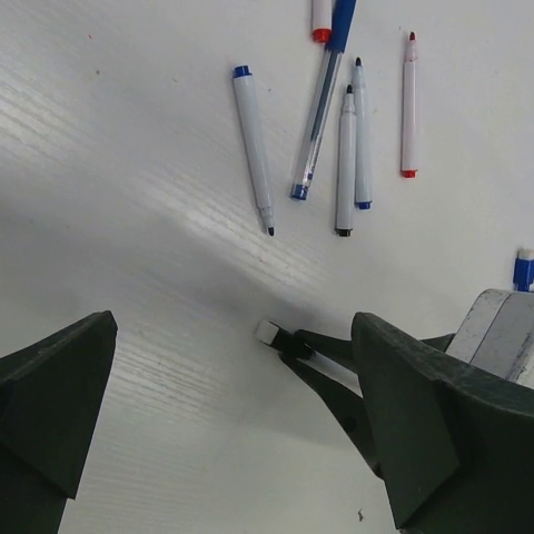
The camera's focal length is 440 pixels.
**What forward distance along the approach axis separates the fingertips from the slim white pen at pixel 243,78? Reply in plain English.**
Counting only the direction the gripper points, the slim white pen at pixel 243,78 is ahead of the jaw tips by 12.8cm.

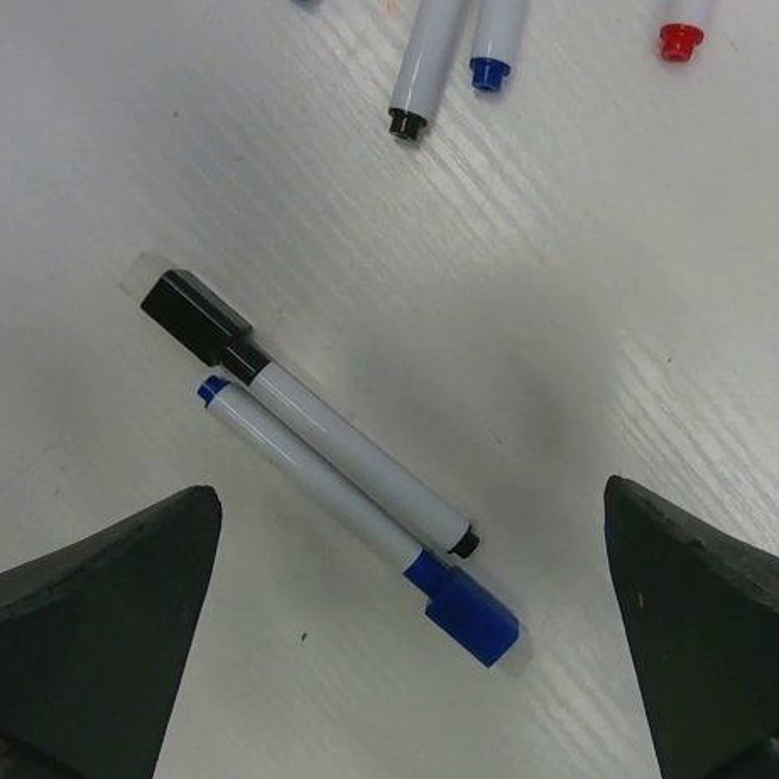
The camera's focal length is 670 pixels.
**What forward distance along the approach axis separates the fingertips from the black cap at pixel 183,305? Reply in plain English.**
Counting only the direction the gripper points, the black cap at pixel 183,305 is ahead of the jaw tips by 4.4cm.

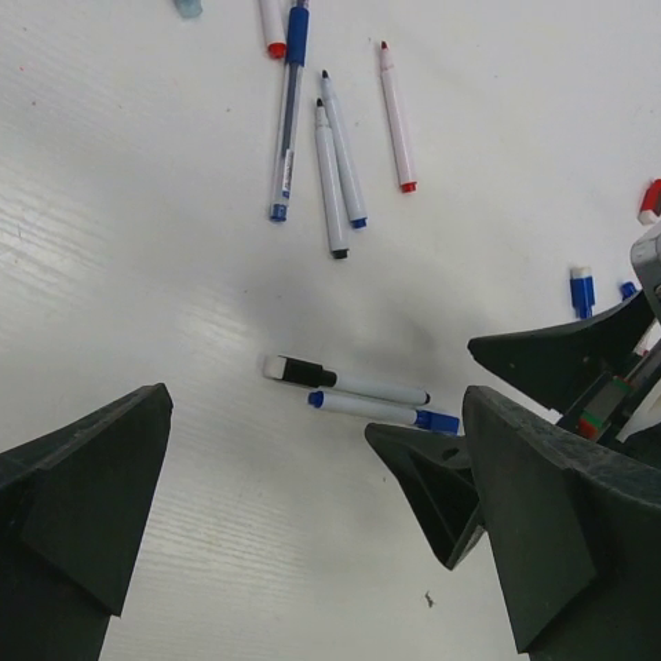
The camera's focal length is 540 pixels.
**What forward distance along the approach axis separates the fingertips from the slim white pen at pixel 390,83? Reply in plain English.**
Counting only the direction the gripper points, the slim white pen at pixel 390,83 is ahead of the jaw tips by 23.3cm.

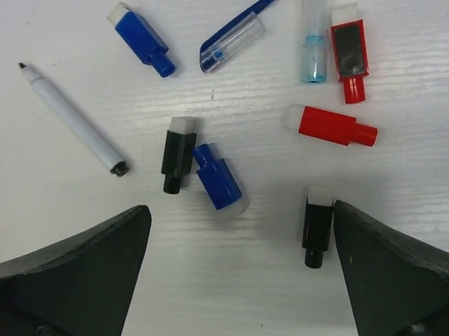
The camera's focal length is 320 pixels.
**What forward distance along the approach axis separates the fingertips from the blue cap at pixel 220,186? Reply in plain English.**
Counting only the direction the gripper points, the blue cap at pixel 220,186 is ahead of the jaw tips by 1.5cm.

